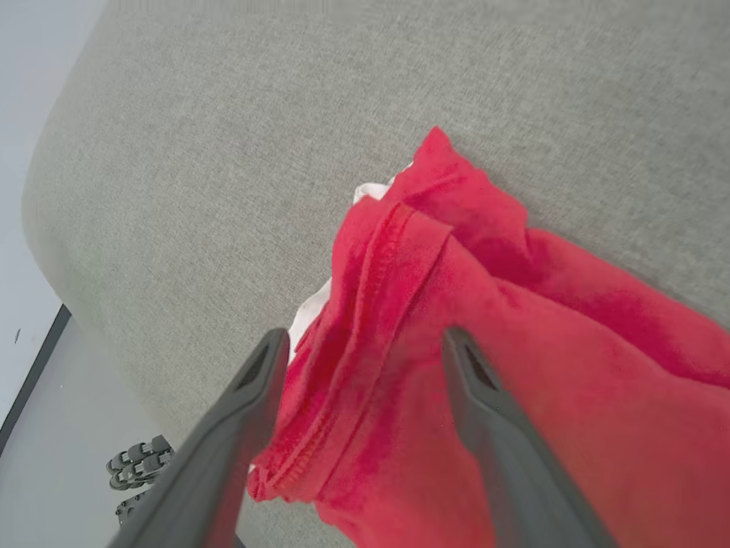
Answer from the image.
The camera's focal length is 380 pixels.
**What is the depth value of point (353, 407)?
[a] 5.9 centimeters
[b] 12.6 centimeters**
b

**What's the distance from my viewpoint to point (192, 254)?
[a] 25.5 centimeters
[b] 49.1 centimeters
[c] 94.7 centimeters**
a

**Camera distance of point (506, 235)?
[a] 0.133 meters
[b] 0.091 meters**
a

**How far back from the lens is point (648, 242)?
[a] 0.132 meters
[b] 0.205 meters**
a

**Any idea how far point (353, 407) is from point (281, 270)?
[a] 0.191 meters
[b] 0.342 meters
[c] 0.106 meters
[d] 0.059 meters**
c

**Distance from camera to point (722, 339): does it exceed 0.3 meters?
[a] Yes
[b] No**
b

